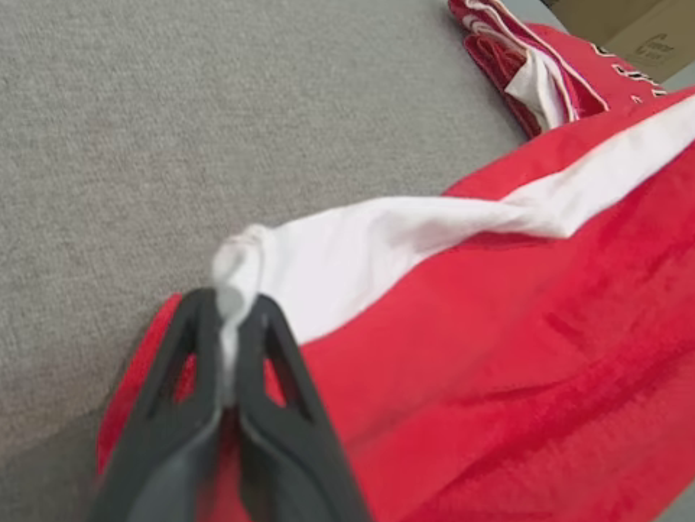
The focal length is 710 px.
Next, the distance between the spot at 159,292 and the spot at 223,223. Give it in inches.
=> About 1.7in, straight-line.
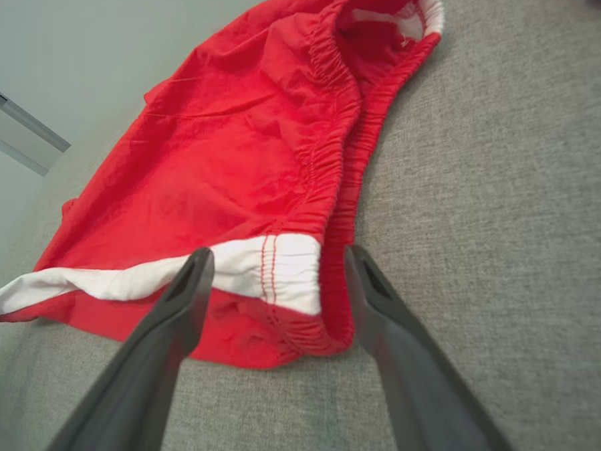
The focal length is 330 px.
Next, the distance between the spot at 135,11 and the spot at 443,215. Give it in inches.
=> About 28.8in, straight-line.
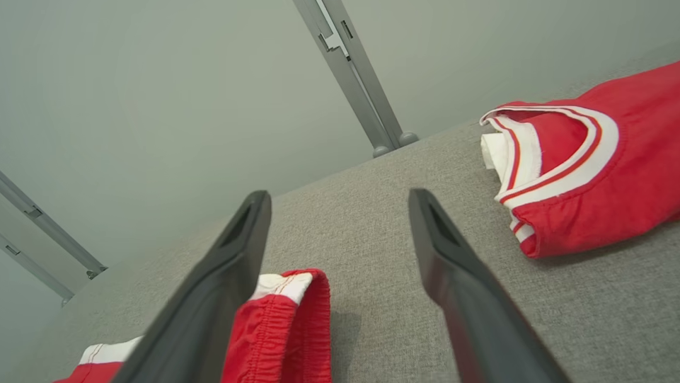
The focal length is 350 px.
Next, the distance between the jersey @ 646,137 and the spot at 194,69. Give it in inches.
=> About 26.2in, straight-line.
